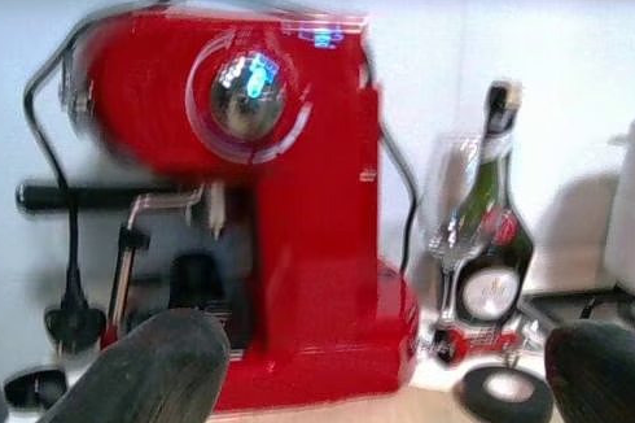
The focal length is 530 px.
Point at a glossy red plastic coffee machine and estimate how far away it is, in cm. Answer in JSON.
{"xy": [253, 109], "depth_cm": 32.5}
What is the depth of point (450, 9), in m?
0.519
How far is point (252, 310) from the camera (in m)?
0.417
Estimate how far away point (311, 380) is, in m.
0.411
